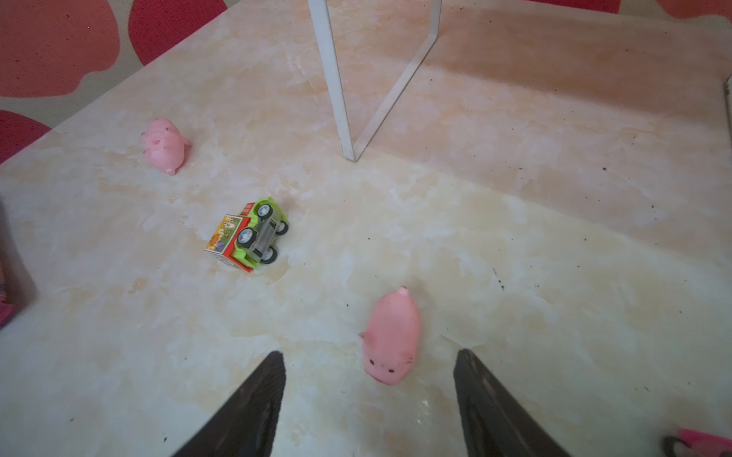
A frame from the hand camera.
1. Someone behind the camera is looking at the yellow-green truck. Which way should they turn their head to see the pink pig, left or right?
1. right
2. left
1
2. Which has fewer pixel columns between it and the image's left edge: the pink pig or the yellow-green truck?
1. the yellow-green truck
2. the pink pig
1
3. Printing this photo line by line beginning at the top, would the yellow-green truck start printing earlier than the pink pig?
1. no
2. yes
2
